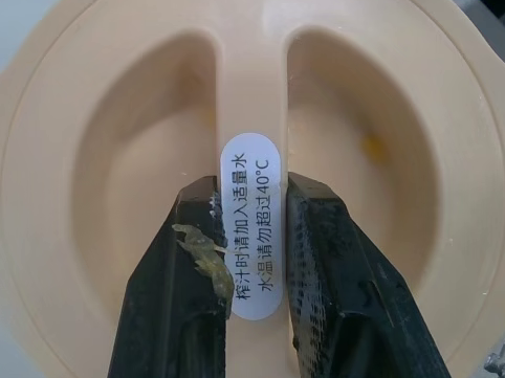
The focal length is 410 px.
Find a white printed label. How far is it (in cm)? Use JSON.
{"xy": [249, 158], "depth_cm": 9.5}
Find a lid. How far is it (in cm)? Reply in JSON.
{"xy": [287, 32], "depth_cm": 10.5}
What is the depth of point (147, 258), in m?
0.071
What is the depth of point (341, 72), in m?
0.115
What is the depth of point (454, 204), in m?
0.101
